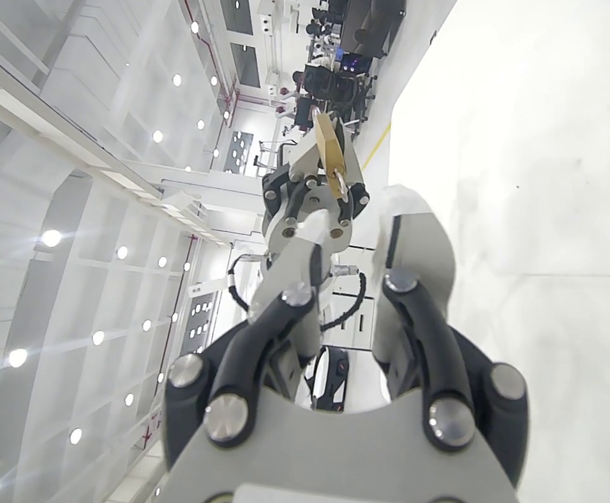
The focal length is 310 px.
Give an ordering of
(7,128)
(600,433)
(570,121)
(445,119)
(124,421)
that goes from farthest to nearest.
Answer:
(124,421) > (7,128) > (445,119) > (570,121) > (600,433)

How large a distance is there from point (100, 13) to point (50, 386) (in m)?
4.230

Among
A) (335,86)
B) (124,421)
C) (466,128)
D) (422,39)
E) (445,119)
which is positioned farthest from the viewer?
(124,421)

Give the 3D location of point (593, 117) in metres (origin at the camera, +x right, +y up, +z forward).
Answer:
(0.192, 0.087, 0.173)

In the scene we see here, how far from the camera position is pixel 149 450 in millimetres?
5495

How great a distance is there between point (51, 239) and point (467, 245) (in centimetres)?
431.2

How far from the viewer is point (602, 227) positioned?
16.9 centimetres

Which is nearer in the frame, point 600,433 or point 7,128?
point 600,433

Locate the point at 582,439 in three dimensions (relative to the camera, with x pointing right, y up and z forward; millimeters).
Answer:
(171, -118, 180)

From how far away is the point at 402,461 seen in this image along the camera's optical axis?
56 mm

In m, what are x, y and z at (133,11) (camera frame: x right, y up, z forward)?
(-2.137, 2.926, 3.389)

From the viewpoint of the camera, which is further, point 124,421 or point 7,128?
point 124,421

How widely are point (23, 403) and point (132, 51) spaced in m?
4.200

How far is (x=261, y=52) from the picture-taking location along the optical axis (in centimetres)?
498.8

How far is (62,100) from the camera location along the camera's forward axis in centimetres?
293.7

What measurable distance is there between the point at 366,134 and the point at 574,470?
4531 millimetres

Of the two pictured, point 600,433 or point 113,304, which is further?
point 113,304

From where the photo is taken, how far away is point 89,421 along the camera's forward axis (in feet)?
14.507

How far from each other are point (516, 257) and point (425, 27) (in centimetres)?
299.0

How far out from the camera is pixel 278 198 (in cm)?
23.2

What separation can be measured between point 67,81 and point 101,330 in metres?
3.176

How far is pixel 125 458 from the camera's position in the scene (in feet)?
16.892

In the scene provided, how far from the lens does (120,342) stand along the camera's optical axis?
486.0cm
